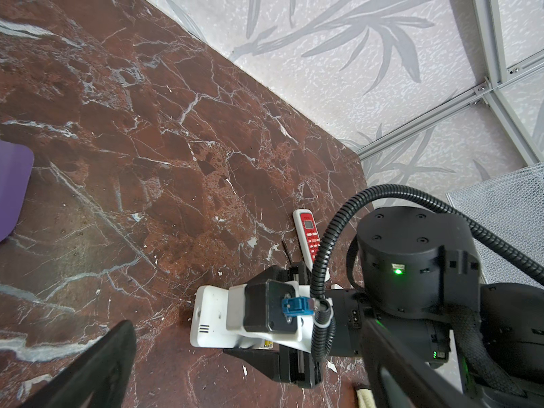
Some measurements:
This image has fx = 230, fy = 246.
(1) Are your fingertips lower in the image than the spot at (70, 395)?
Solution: no
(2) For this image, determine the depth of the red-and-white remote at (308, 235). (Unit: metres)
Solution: 0.440 m
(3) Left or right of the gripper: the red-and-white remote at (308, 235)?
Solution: right
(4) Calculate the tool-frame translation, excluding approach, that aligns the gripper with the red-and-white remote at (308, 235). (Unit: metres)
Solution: right by 0.119 m / down by 0.160 m
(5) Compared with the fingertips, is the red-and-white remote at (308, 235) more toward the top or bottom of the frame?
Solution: top
